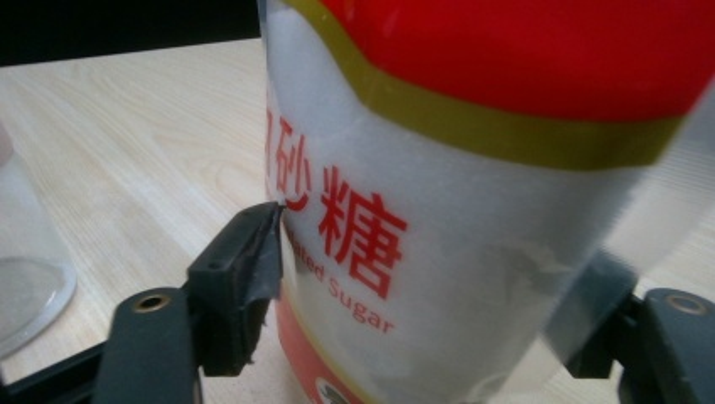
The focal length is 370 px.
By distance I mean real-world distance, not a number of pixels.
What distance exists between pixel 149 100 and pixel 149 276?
0.912 ft

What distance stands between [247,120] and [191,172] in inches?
4.23

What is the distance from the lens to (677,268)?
236 mm

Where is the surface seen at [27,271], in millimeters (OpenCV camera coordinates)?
(-139, 30, 154)

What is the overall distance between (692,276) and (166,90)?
51.1cm

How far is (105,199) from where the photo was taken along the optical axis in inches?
9.96

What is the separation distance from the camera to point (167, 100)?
0.403 meters

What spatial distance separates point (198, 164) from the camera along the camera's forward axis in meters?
0.300

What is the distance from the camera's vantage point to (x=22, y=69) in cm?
44.5

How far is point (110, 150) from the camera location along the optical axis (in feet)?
1.013

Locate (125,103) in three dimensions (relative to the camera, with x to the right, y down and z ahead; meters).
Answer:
(-0.247, -0.105, 0.389)

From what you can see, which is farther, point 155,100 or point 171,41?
point 171,41

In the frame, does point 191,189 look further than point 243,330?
Yes

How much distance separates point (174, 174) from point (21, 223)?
13.9 centimetres

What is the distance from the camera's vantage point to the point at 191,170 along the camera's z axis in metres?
0.292

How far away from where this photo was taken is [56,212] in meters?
0.238

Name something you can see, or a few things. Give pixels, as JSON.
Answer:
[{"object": "sugar bag", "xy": [471, 209]}]

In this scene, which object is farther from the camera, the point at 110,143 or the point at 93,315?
the point at 110,143
